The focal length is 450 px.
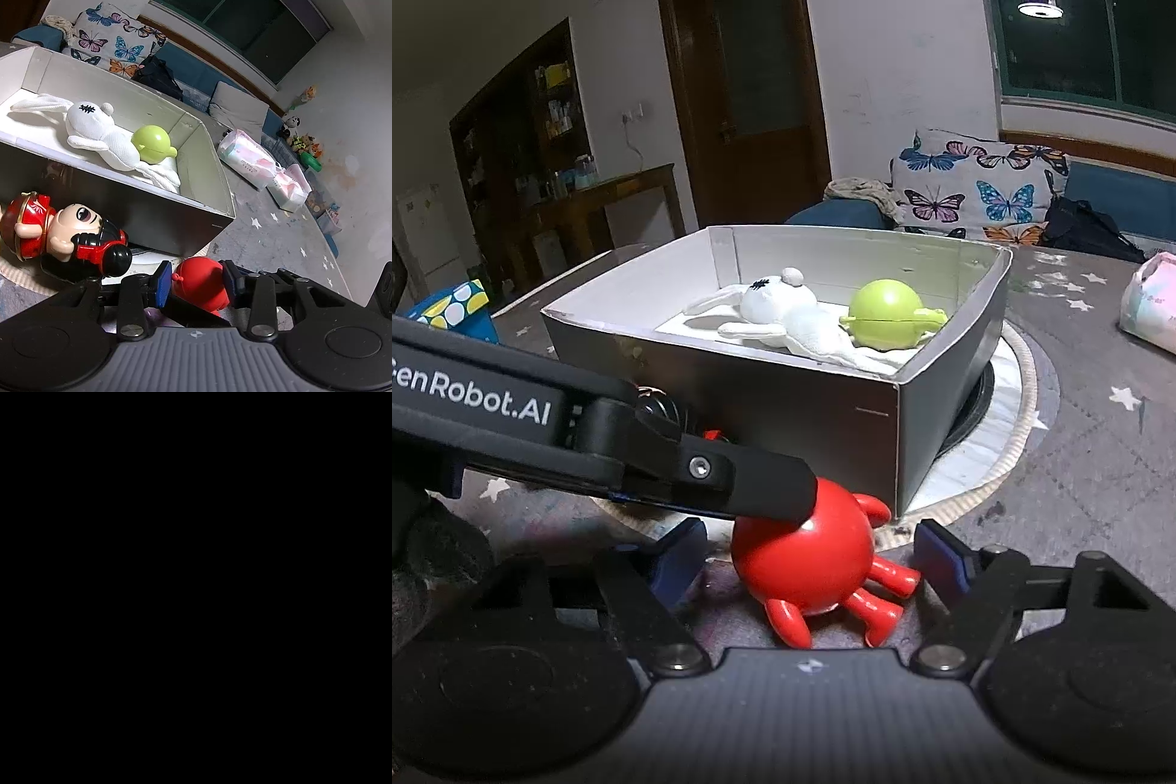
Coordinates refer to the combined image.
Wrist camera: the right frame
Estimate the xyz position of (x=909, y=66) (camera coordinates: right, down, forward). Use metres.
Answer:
(0.509, -1.414, 1.498)

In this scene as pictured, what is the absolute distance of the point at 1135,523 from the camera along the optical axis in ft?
0.481

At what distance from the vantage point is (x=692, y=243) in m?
0.402

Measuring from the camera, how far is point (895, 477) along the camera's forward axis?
0.167 m

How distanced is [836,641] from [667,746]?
0.118m

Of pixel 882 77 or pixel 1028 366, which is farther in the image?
pixel 882 77

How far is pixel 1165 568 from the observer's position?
0.124 metres

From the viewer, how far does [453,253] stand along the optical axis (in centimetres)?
331.6

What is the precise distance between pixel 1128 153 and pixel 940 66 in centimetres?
95.4

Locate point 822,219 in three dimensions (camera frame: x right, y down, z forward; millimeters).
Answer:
(112, -530, 1306)

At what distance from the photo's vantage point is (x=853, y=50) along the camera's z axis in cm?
155.5

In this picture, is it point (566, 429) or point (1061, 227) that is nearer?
point (566, 429)

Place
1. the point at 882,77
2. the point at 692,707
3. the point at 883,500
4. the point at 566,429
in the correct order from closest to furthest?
1. the point at 692,707
2. the point at 566,429
3. the point at 883,500
4. the point at 882,77

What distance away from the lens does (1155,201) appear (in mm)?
1163

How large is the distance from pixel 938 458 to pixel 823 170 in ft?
6.776

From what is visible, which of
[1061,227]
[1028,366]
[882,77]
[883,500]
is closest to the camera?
[883,500]

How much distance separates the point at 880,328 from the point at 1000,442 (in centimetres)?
9.6

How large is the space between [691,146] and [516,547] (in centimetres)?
249.9

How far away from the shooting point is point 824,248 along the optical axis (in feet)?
1.152

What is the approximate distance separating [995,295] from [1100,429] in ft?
0.311

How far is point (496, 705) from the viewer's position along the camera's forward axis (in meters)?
0.037

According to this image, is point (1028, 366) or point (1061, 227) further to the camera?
point (1061, 227)

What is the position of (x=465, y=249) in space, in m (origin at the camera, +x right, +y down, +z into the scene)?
(-3.139, -1.436, 3.437)
